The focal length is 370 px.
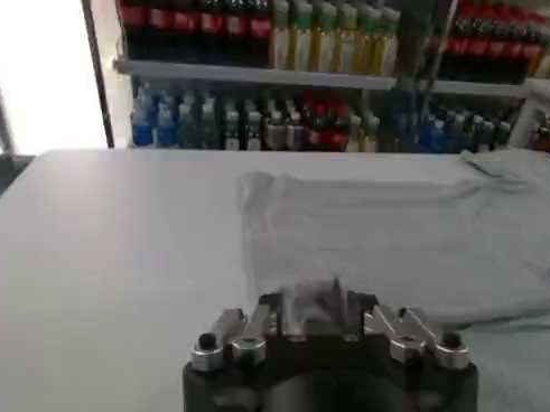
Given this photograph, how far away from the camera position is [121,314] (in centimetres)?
26.8

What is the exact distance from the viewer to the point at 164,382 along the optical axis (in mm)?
227

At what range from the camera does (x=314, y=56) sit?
118.3 centimetres

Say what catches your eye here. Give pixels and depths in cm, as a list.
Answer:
- cloth (384, 241): 35.1 cm
- shirt (418, 224): 38.3 cm

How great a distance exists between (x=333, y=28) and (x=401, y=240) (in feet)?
3.274

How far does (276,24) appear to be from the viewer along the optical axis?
1.120 metres

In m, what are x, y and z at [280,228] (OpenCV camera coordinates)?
(0.006, 0.022, 0.361)

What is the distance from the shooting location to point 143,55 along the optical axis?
3.669 ft

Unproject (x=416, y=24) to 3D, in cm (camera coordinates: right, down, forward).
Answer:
(43.5, -56.1, 111.7)

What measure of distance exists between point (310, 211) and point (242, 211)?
0.071 meters

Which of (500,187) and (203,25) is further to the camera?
(203,25)

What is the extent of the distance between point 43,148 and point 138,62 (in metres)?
1.042

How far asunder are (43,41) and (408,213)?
1.771m

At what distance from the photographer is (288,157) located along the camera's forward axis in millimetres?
501

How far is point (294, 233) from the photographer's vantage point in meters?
0.354

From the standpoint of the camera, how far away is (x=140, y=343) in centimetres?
24.9

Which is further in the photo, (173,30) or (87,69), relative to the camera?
(87,69)

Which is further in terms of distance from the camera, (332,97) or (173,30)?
(332,97)
